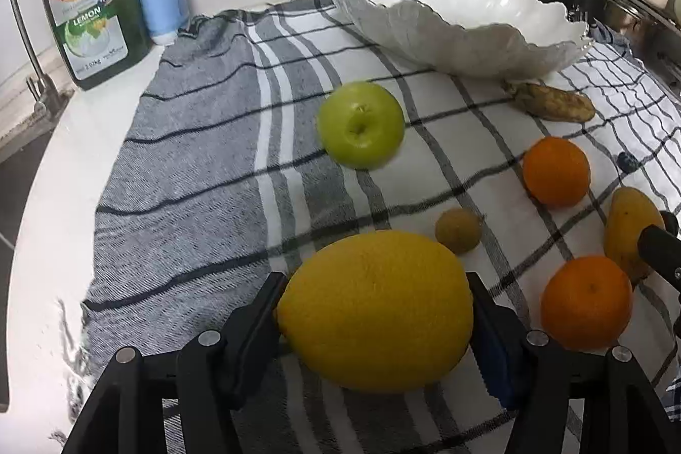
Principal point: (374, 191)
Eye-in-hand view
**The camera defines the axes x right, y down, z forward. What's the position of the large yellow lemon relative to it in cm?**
(0.1, 2.9, 7.6)

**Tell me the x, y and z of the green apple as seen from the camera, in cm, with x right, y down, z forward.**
(-0.5, -3.7, 15.6)

